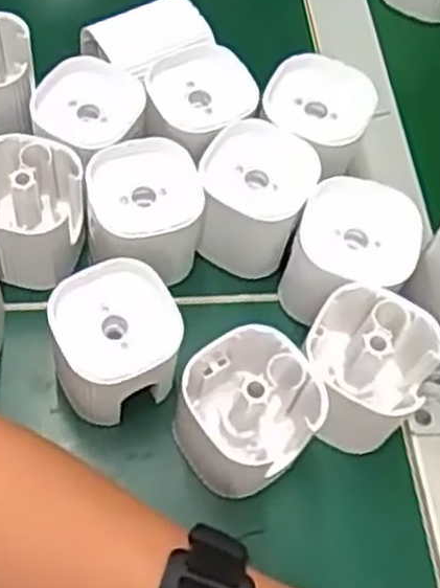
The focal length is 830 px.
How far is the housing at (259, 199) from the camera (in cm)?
43.0
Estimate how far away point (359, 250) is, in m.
0.380
